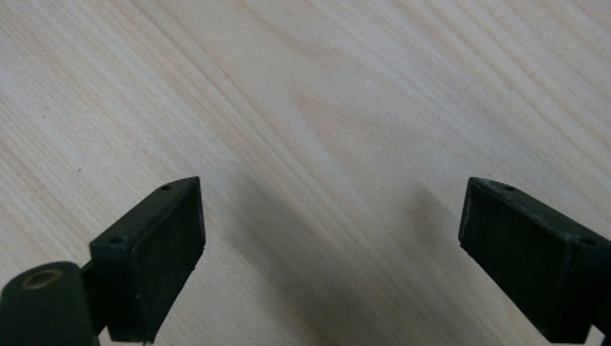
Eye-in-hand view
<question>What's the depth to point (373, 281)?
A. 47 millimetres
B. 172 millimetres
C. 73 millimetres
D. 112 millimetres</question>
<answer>D</answer>
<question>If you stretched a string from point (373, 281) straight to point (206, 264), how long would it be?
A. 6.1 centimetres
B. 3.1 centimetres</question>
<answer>A</answer>
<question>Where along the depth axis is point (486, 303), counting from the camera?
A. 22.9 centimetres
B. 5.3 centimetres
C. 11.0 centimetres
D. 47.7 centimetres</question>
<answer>C</answer>
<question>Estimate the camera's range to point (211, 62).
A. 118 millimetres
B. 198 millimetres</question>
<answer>A</answer>
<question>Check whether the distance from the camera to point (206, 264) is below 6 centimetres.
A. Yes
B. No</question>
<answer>B</answer>
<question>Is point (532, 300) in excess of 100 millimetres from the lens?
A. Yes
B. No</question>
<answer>B</answer>
